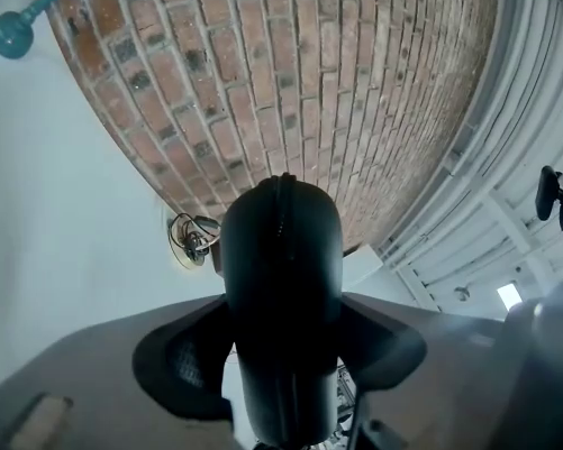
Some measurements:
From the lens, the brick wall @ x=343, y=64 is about thirty-one centimetres away.
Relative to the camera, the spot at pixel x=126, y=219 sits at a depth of twenty-five centimetres.
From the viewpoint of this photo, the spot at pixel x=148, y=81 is twenty centimetres away.
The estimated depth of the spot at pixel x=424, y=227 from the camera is one hundred fifty-one centimetres.
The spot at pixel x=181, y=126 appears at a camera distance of thirty centimetres.
